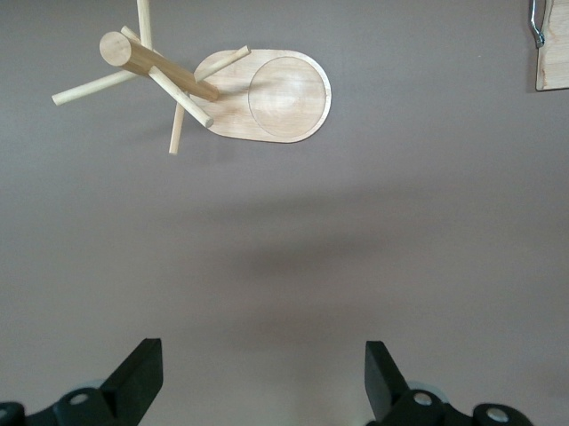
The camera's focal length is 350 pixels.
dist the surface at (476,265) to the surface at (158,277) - 552 mm
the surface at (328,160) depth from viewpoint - 553 mm
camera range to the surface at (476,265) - 585 mm
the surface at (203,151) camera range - 557 mm
